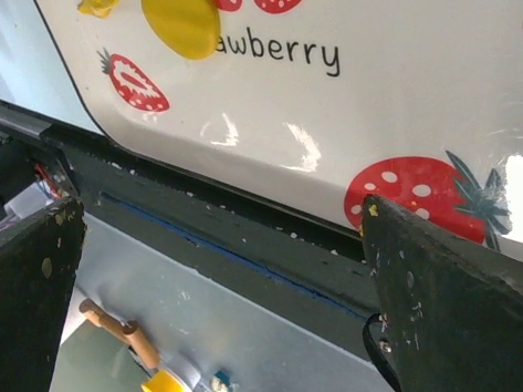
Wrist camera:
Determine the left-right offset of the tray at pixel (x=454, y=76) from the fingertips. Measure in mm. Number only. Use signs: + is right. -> 91
